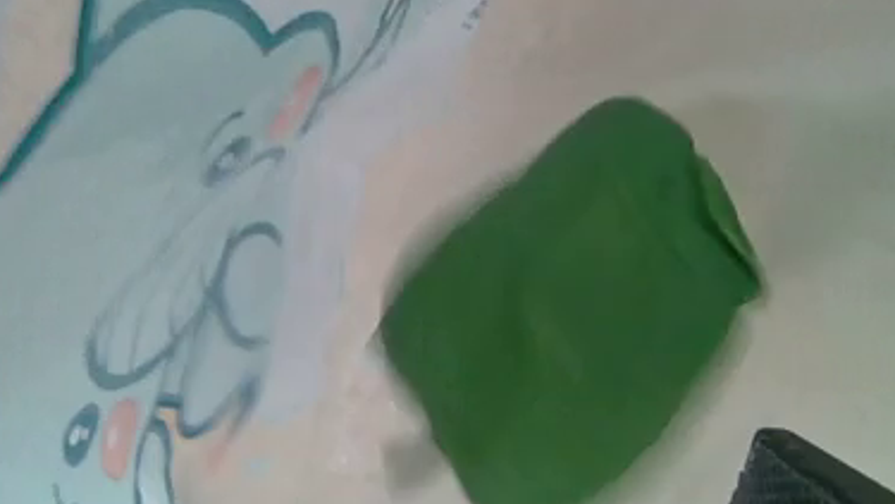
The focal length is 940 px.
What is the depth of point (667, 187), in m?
0.303
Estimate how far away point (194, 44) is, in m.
0.462
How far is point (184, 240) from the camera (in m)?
0.456
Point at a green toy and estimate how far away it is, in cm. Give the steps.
Location: (562, 318)
Edges: (480, 205), (669, 420)
Size in pixels = sqrt((669 - 480)**2 + (420 - 205)**2) = 286 px
Physical size ~ 9.7 cm
Depth = focal length * physical size / size in pixels = 940 * 9.7 / 286 = 31.9 cm
